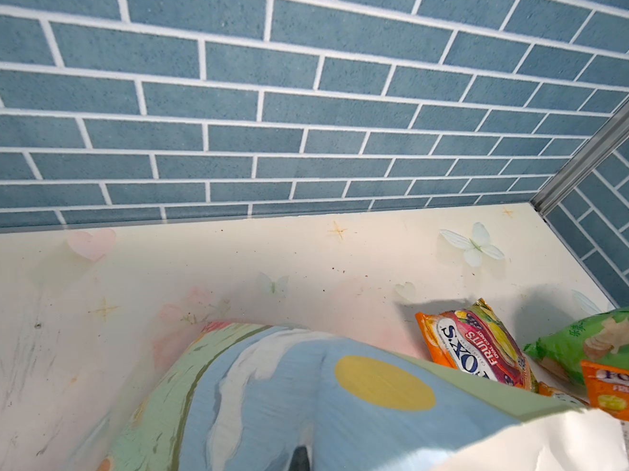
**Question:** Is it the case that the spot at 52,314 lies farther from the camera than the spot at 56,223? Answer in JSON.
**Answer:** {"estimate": false}

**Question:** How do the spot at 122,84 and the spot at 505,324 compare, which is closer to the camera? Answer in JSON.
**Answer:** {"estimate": "spot at 122,84"}

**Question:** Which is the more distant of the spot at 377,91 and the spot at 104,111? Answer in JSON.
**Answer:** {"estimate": "spot at 377,91"}

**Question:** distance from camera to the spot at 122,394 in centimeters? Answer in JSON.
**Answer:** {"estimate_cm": 30.4}

